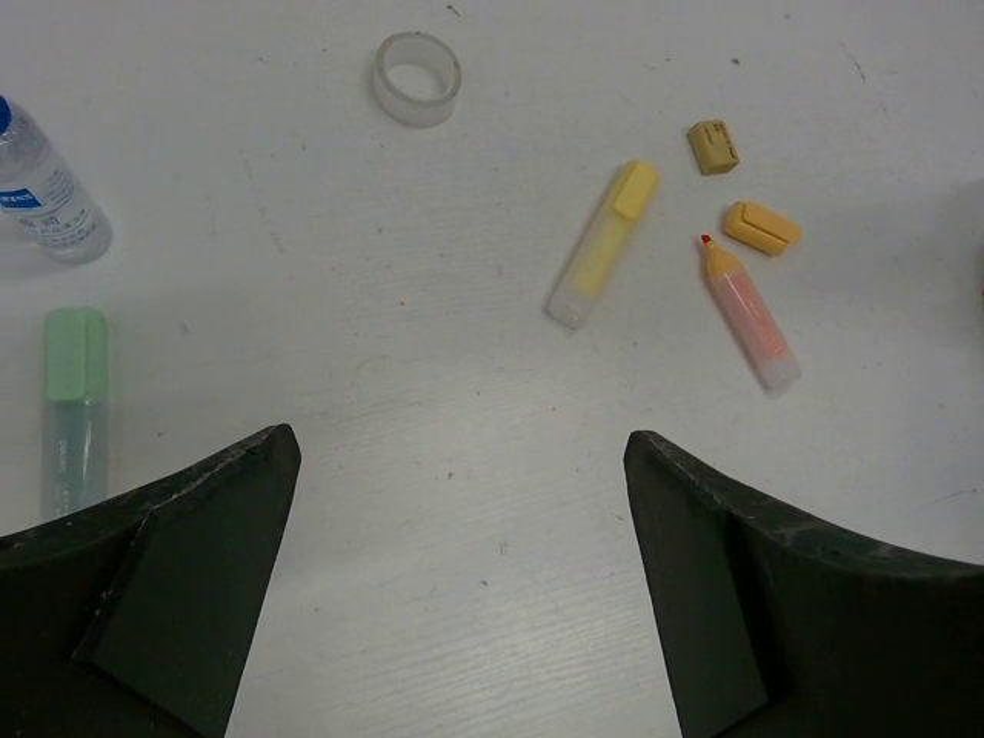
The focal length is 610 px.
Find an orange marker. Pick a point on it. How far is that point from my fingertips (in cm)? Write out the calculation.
Where the fingertips would meet: at (458, 442), depth ≈ 14.9 cm
Orange marker: at (743, 306), depth ≈ 36.3 cm
Forward = object depth − fingertip depth = 36.3 − 14.9 = 21.4 cm
Right of the fingertips ≈ 16.4 cm
Down from the fingertips ≈ -5.8 cm
Distance = √(forward² + right² + down²) = √(21.4² + 16.4² + (-5.8)²) = 27.6 cm
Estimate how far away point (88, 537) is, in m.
0.081
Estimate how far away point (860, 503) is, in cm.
36.0
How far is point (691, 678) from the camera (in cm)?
10.5
